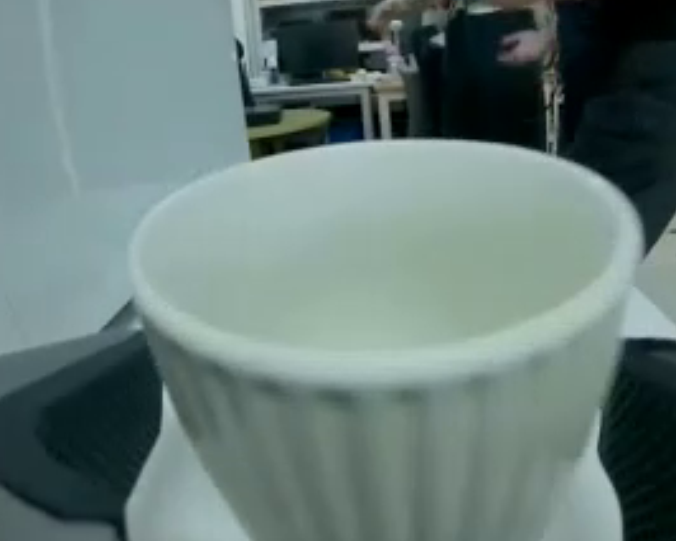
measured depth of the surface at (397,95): 1.827m
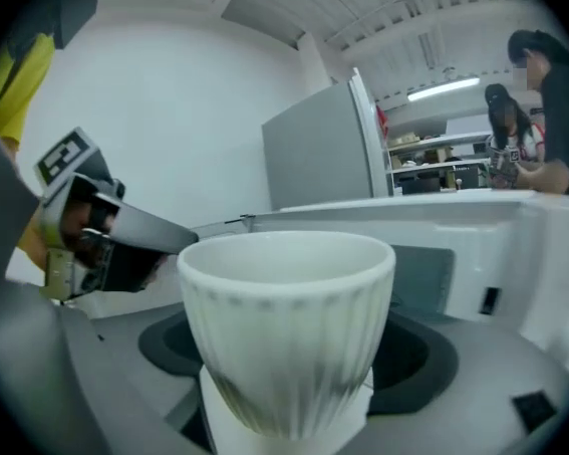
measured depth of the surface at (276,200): 0.753m
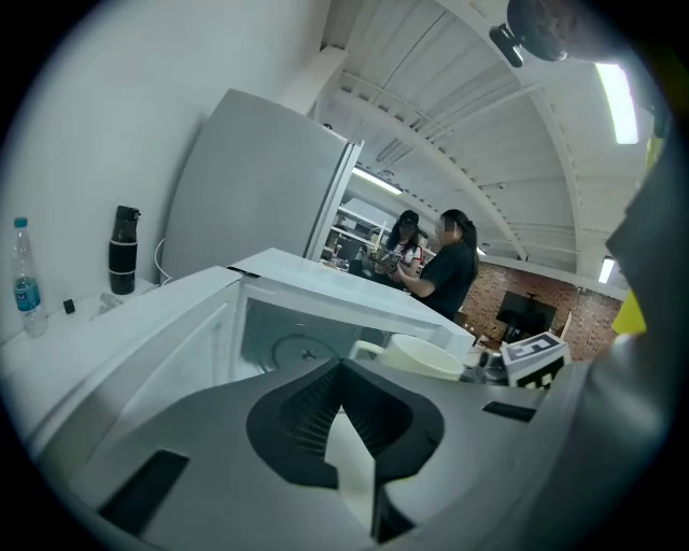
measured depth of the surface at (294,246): 0.550m
